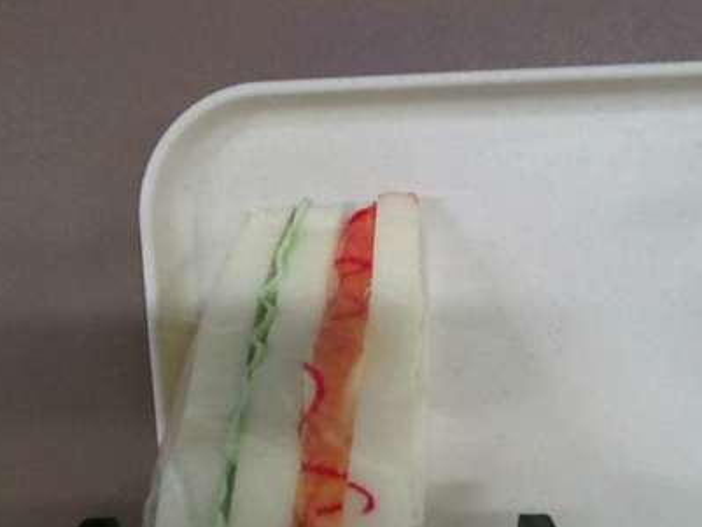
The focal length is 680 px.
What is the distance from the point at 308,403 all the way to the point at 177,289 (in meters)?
0.068

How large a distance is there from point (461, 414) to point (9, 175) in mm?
147

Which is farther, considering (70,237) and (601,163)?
(70,237)

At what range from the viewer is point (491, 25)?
0.614 feet

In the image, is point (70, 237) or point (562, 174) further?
point (70, 237)

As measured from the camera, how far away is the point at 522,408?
0.605 feet

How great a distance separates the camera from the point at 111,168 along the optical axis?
0.665 ft

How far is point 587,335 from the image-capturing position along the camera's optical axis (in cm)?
18.2

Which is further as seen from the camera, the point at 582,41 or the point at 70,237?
the point at 70,237

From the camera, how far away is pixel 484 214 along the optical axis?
0.186 meters

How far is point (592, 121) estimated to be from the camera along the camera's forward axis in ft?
0.596

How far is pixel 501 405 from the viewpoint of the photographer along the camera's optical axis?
0.185 m

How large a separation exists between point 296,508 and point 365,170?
95mm

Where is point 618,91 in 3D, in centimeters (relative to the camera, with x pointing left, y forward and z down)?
(-7.2, 18.1, -4.6)

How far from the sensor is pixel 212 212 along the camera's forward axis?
19.6 cm

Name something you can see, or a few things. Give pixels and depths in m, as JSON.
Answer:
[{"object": "cream tray", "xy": [688, 324], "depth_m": 0.178}]

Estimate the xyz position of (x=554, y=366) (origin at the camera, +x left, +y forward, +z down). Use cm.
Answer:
(-5.6, 18.3, 2.9)

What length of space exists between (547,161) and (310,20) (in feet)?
0.249
